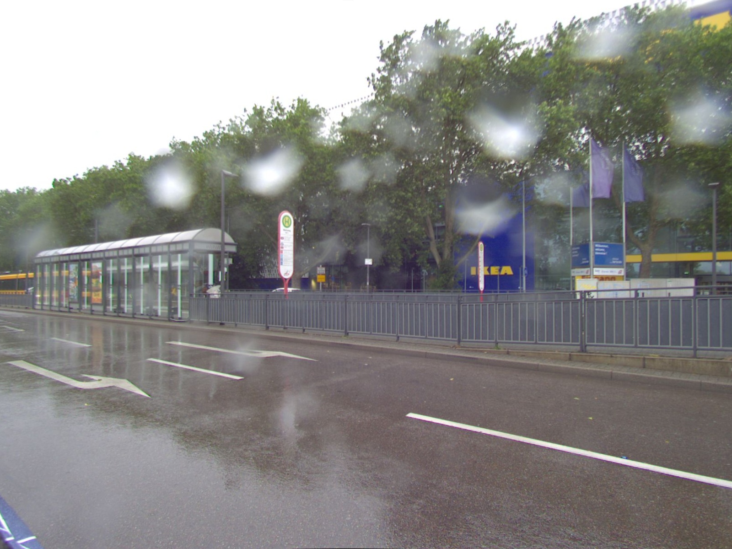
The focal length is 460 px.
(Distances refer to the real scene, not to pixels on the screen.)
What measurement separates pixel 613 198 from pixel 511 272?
23.6 meters

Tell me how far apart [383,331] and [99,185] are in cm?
6086

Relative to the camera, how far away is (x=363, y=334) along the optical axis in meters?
10.2

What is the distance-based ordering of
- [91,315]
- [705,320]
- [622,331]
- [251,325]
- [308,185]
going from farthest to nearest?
[308,185], [91,315], [251,325], [622,331], [705,320]

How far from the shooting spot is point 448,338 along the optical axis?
8.77 m

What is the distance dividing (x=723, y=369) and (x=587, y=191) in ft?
97.0

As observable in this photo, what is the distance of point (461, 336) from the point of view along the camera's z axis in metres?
8.62

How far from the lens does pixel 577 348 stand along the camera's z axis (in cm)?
762

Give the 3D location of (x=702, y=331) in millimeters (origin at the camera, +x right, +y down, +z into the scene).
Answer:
(4590, 751, 6404)

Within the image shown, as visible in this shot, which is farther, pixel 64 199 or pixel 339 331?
pixel 64 199

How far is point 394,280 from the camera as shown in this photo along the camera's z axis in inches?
2359

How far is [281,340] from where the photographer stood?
35.5 feet

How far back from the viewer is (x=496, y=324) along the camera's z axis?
8.17 m

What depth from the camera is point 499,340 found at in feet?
26.7

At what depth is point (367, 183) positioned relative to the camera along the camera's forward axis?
3424 cm

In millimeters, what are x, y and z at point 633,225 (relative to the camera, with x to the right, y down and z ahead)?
(20900, -3718, 36411)

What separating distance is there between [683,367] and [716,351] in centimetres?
50

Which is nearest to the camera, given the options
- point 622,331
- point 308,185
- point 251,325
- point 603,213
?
point 622,331

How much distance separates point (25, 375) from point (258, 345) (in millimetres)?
5685

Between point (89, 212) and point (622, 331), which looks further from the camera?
point (89, 212)

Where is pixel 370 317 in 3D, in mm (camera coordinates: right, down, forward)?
(91, 917, 9992)

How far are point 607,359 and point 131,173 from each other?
6380 cm

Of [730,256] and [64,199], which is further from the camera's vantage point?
[64,199]
